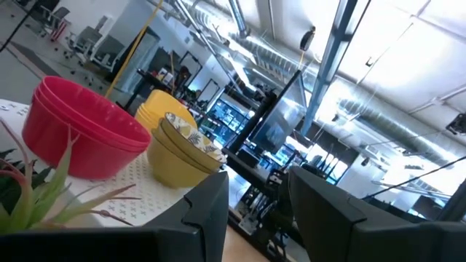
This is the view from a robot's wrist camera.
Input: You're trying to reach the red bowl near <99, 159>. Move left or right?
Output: left
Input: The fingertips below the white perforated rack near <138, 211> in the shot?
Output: no
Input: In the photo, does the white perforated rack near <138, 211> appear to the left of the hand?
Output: yes
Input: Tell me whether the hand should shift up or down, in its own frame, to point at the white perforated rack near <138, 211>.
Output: down
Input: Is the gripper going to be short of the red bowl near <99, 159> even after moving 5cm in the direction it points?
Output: yes
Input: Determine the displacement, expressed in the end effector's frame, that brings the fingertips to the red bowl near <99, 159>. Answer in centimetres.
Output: left by 14.3cm; down by 4.7cm; forward by 11.0cm
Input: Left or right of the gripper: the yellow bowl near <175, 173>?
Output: left
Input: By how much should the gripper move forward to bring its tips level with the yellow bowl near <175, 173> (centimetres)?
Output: 18.8cm
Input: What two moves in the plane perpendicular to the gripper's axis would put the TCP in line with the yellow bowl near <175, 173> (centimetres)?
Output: left by 9.2cm; down by 10.7cm
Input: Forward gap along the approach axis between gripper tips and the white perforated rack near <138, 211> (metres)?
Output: 0.094m
